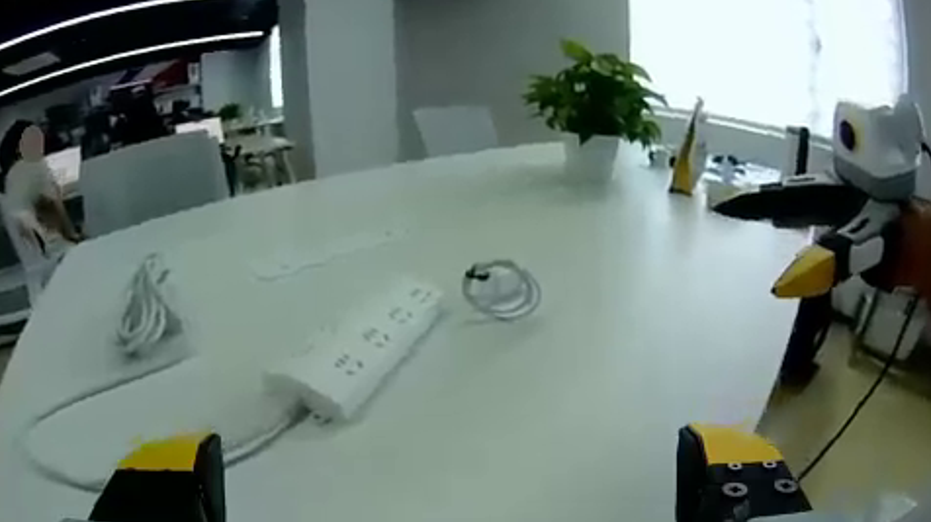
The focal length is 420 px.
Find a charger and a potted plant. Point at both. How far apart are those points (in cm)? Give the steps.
Charger: at (501, 284), depth ≈ 49.1 cm
Potted plant: at (597, 108), depth ≈ 88.3 cm
Difference across the image ≈ 46.8 cm
Depth difference = 88.3 - 49.1 = 39.2 cm
Total distance = sqrt(difference across the image^2 + depth difference^2) = sqrt(46.8^2 + 39.2^2) = 61.0 cm
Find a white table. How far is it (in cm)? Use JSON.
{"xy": [579, 403], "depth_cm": 31.1}
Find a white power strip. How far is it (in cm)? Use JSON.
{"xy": [356, 348], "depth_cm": 35.1}
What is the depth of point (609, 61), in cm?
92.5
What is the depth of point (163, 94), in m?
4.44
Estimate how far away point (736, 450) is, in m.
0.08
